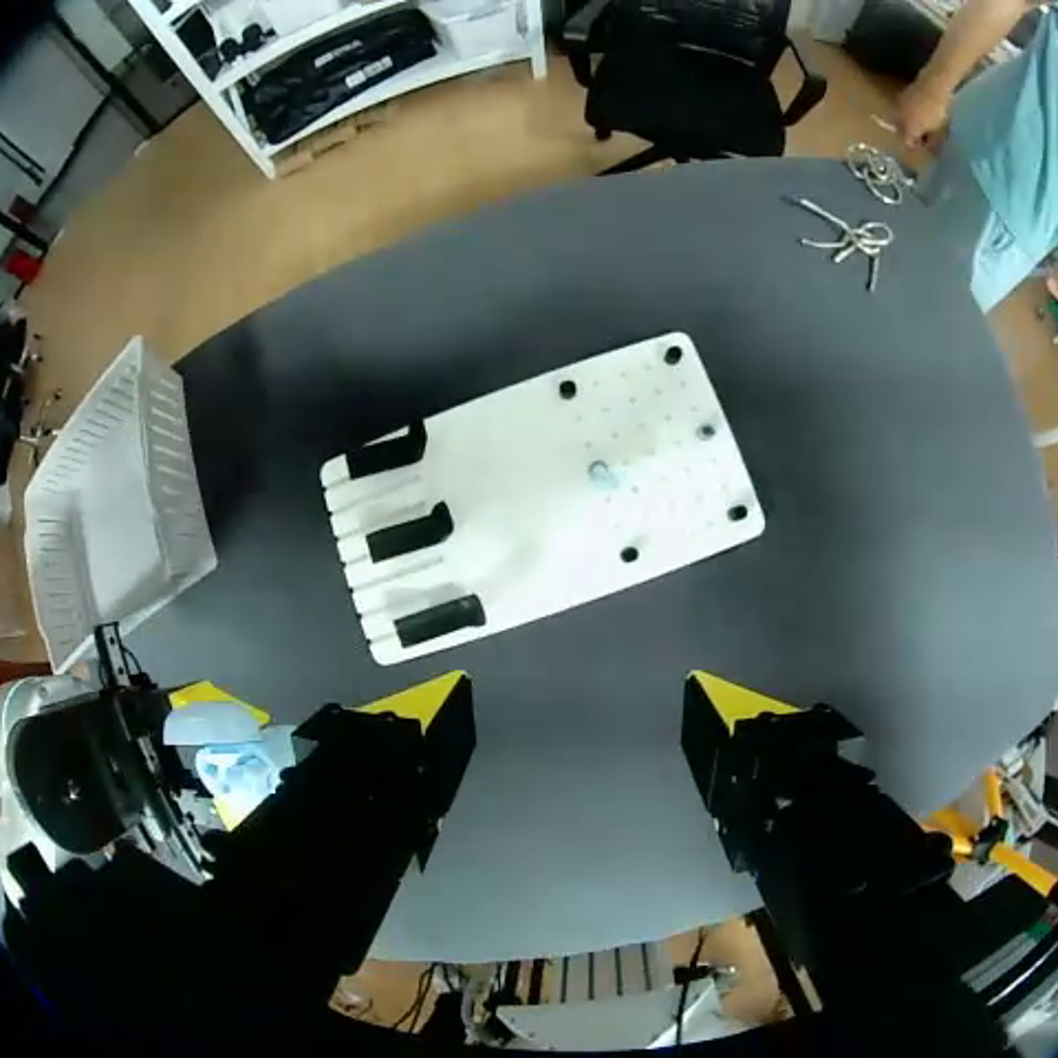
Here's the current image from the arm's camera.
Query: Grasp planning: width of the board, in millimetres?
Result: 162mm
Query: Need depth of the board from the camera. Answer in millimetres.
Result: 315mm
